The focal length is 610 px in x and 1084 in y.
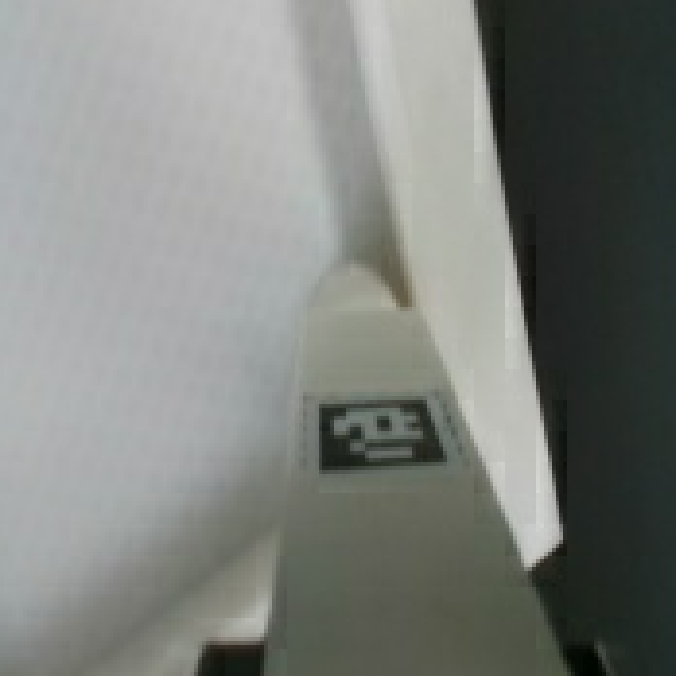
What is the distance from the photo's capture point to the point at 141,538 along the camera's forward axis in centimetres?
19.2

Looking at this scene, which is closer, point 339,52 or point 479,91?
point 479,91

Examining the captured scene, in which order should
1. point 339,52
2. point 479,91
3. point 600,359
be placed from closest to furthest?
point 479,91
point 339,52
point 600,359

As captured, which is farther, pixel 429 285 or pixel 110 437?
pixel 110 437

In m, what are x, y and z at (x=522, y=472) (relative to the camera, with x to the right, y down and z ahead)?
(0.052, 0.021, 0.172)

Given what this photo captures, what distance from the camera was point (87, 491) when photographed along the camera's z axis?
18.9 centimetres

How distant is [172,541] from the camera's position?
0.193 m

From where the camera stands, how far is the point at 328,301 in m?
0.179

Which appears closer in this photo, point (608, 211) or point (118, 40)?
point (118, 40)

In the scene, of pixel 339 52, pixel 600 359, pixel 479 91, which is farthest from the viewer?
pixel 600 359

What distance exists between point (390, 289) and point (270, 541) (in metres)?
0.058

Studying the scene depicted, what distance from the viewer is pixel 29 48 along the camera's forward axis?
0.170m

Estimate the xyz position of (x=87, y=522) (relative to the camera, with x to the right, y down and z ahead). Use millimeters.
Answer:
(-76, 32, 190)

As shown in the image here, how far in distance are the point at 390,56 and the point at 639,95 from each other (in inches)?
3.47

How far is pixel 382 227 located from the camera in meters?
0.185

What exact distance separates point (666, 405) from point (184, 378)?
0.158 m

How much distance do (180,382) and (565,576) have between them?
13.4 cm

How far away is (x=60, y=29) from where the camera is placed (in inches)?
6.71

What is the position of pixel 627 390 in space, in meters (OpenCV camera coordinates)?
(0.096, 0.010, 0.202)

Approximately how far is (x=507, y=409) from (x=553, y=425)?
4.1 cm

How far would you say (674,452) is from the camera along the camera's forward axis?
207 mm

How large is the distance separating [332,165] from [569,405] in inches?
3.56

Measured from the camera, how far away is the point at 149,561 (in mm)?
193
